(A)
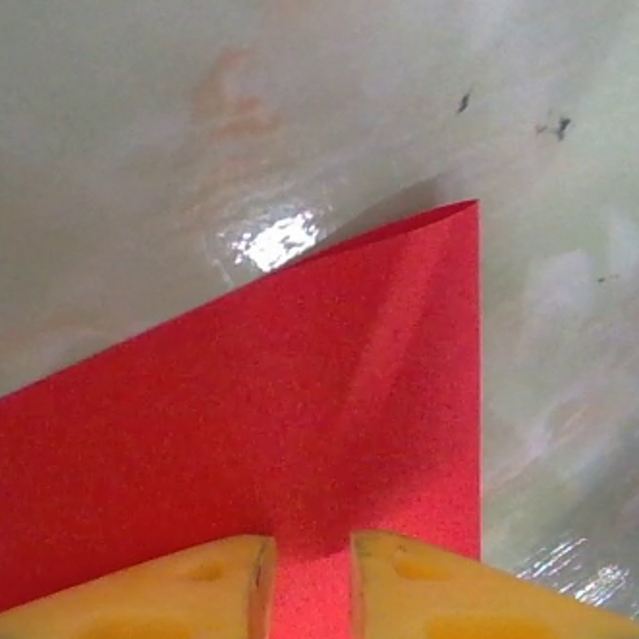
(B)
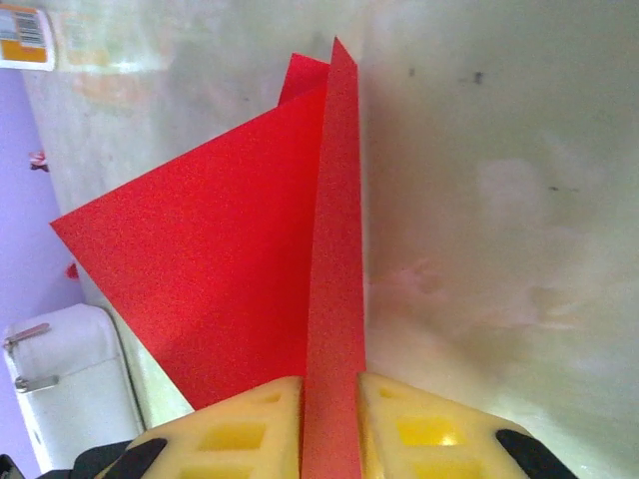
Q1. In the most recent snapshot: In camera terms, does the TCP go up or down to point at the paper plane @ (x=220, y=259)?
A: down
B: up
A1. B

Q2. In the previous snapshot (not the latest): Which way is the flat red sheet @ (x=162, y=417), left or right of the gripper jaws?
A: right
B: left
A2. B

